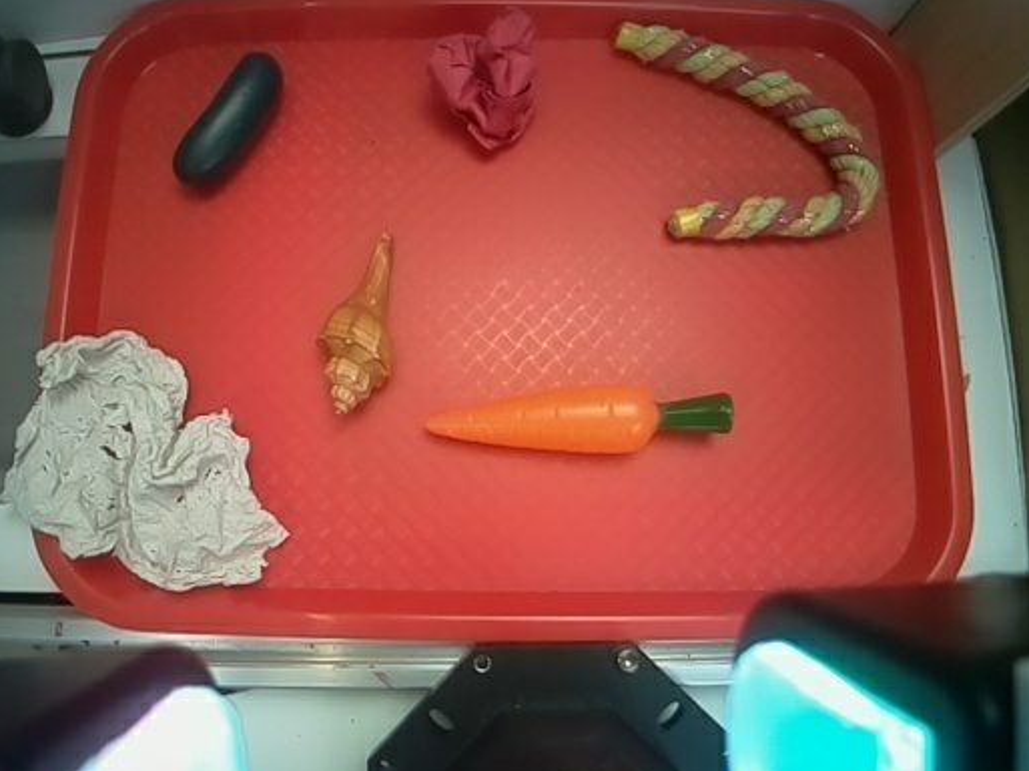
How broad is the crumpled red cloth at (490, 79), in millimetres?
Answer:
Approximately 42 millimetres.
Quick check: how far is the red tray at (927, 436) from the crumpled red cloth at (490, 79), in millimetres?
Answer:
Approximately 254 millimetres.
